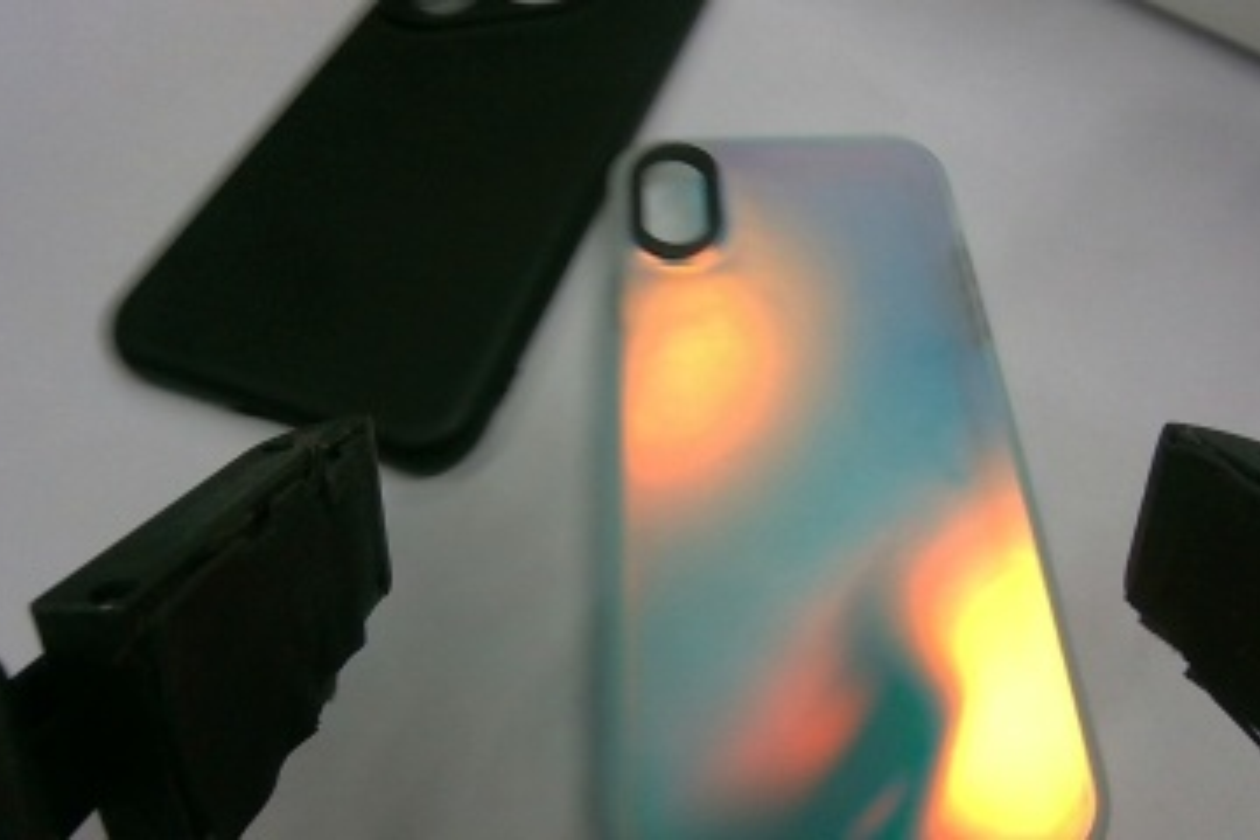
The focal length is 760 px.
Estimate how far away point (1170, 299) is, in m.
0.17
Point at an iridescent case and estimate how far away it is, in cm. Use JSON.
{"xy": [841, 698], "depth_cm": 12.6}
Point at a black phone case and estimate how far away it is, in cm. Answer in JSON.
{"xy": [344, 295], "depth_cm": 14.8}
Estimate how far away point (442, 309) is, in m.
0.15
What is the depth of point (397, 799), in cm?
11.7
